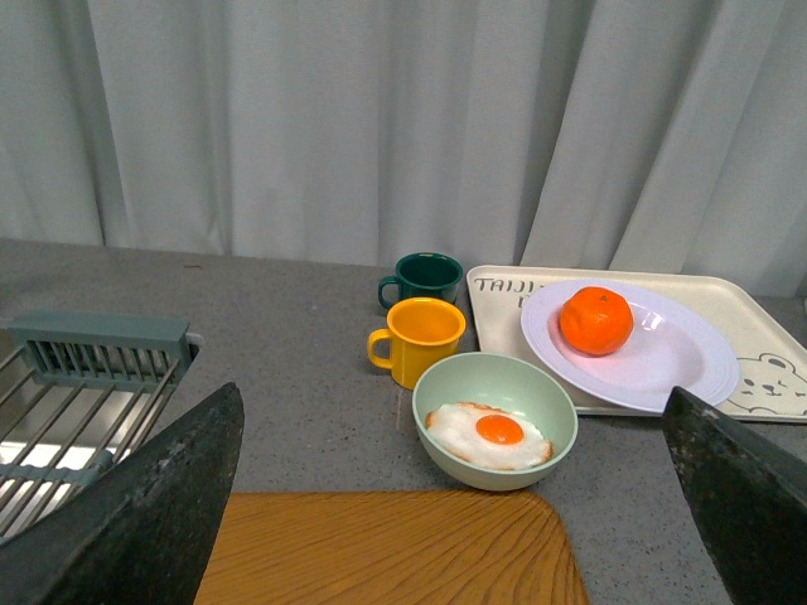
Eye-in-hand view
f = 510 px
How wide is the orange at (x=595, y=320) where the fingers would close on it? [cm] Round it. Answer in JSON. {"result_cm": 7}
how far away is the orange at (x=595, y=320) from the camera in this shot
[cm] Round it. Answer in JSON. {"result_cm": 52}
